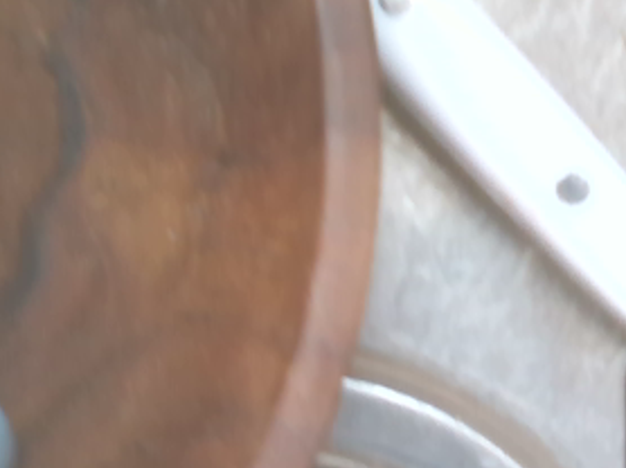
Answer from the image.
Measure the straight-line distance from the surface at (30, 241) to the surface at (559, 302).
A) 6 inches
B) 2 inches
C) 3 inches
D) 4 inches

C

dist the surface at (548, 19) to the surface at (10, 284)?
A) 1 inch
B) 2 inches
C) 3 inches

C

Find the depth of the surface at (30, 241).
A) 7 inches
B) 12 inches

A

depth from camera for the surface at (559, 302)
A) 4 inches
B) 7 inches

B

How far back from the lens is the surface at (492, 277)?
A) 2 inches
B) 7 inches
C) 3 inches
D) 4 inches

B

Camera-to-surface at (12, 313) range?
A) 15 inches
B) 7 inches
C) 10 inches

B

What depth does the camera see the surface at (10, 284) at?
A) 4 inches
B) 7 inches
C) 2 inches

B

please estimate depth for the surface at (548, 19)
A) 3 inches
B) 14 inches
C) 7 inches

C

